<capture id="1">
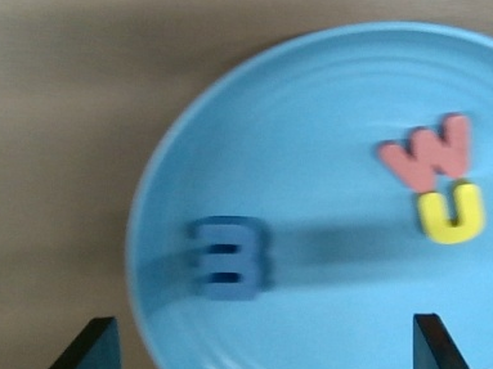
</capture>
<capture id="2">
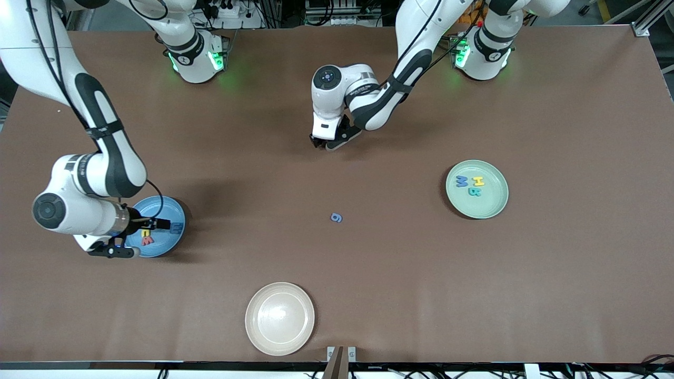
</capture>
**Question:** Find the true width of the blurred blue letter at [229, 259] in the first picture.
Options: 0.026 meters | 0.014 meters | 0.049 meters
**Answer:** 0.026 meters

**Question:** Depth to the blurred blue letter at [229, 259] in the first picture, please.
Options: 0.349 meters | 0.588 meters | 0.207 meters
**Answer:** 0.207 meters

